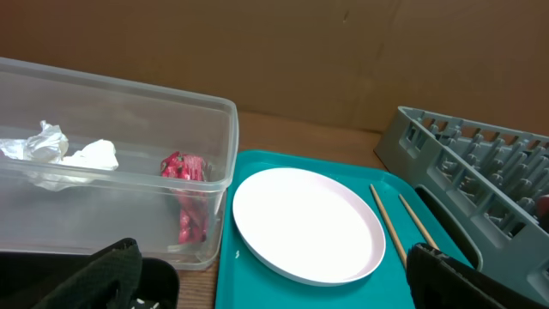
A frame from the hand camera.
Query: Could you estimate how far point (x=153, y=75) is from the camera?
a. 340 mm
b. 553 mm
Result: b.
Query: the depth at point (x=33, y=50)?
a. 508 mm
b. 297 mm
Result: a.
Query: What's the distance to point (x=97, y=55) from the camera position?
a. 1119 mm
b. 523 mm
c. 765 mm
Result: b.
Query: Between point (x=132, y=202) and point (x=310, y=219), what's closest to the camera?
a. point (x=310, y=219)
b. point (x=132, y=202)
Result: b.
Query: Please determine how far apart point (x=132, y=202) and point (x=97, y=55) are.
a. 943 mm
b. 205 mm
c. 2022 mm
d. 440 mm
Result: d.
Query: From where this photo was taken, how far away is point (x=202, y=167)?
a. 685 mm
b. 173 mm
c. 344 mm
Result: c.
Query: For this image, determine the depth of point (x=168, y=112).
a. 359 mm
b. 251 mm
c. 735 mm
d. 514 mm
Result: a.
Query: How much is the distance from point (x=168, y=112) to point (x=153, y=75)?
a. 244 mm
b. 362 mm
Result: a.
